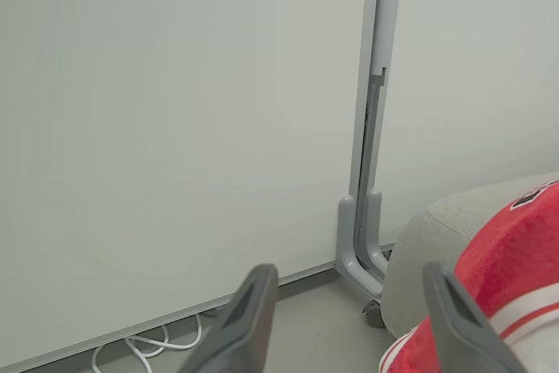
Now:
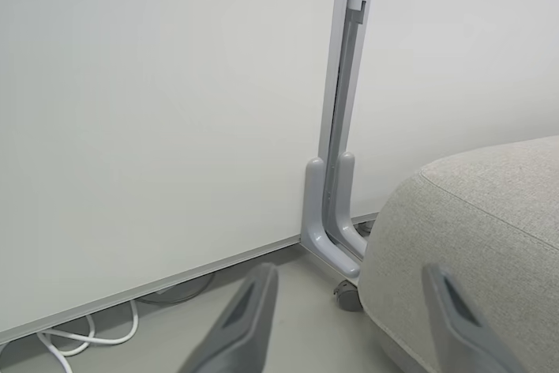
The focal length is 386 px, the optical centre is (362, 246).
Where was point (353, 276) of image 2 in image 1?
[378, 297]
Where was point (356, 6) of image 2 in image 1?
[378, 72]
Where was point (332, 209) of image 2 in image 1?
[363, 239]
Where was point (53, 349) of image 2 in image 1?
[137, 351]
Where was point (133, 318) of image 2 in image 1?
[198, 328]
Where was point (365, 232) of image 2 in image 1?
[388, 259]
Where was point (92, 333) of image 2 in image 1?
[167, 340]
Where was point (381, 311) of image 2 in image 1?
[397, 325]
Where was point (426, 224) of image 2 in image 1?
[428, 252]
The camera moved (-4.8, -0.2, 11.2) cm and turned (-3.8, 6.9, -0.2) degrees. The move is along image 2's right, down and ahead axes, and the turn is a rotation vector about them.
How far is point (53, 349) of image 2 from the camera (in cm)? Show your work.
Match in image 1: (137, 351)
Lens distortion: too large to triangulate
Estimated depth ≈ 55.8 cm
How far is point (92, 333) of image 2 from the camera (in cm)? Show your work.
Match in image 1: (167, 340)
Lens distortion: too large to triangulate
Estimated depth ≈ 59.7 cm
